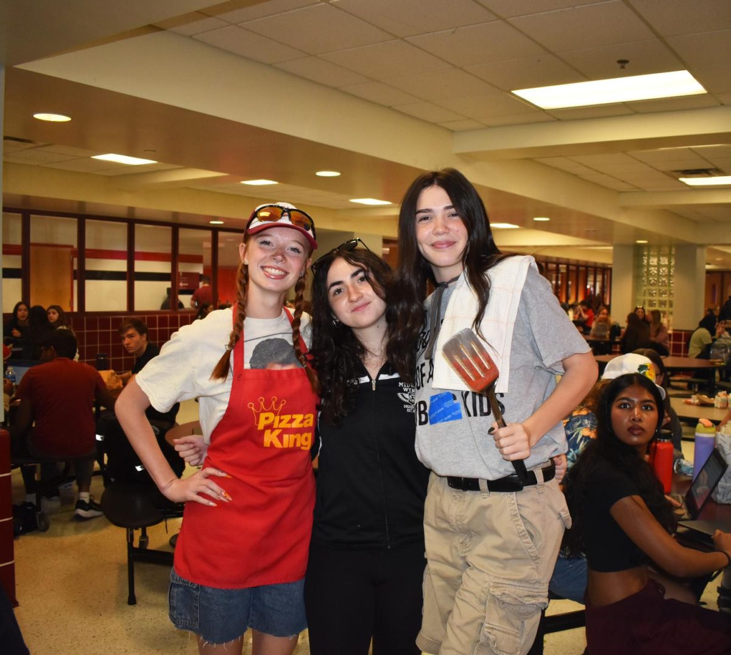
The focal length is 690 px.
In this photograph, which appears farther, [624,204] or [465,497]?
[624,204]

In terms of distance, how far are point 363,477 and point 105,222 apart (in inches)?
442

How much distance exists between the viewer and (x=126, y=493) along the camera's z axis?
389 centimetres

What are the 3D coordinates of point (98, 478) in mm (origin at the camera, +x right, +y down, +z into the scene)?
(-2310, 1304, 5992)

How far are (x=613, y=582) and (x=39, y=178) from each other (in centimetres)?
896

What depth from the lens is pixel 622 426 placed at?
2576 millimetres

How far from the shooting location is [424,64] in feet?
15.3

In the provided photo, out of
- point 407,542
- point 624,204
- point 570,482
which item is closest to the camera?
point 407,542

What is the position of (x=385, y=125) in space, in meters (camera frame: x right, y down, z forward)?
(0.18, -1.73, 5.95)

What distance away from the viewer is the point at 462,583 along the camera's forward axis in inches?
64.7

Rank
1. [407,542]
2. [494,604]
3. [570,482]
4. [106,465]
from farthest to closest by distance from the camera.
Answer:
[106,465]
[570,482]
[407,542]
[494,604]

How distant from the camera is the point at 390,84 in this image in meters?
5.16

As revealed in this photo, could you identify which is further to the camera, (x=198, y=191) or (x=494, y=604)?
(x=198, y=191)

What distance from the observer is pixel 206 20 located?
3.88m

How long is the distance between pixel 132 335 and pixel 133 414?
362 centimetres

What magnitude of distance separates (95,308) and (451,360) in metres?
11.3

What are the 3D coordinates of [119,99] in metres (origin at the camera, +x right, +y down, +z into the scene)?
(-1.44, -1.33, 4.05)

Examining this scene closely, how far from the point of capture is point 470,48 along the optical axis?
14.2 ft

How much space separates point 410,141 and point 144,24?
350 centimetres

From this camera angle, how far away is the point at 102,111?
4.38 m

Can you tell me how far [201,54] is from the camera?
4316mm

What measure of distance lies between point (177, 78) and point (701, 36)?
10.3ft

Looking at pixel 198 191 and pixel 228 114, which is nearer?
pixel 228 114
